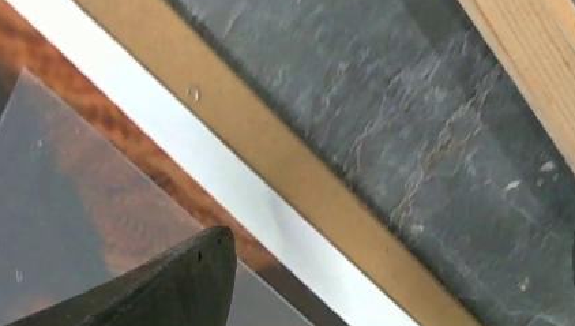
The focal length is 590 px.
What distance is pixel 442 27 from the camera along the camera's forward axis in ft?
0.487

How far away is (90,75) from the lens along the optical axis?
0.654 ft

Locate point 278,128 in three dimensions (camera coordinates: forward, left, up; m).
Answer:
(0.174, 0.002, 0.010)

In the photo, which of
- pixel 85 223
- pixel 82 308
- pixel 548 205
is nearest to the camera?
pixel 82 308

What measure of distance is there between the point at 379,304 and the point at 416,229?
0.085ft

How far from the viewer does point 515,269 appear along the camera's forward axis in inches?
6.06

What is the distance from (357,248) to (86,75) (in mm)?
101

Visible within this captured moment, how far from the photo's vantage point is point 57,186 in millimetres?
220

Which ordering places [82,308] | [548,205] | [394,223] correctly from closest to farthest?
1. [82,308]
2. [548,205]
3. [394,223]

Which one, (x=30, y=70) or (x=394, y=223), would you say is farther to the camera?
(x=30, y=70)

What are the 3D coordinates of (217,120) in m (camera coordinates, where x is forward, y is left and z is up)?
(0.183, 0.020, 0.013)

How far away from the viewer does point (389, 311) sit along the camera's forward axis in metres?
0.172

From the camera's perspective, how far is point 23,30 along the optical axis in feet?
0.679

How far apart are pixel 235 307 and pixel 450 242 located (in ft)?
0.253

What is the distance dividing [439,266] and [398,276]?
0.012 meters

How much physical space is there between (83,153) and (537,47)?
14.9cm

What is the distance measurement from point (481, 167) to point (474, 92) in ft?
0.067

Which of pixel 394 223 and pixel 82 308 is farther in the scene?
pixel 394 223

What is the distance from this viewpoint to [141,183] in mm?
204

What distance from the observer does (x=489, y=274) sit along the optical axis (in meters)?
0.158

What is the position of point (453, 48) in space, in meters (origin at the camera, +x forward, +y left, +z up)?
(0.148, -0.043, 0.030)

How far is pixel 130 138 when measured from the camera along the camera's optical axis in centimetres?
19.9
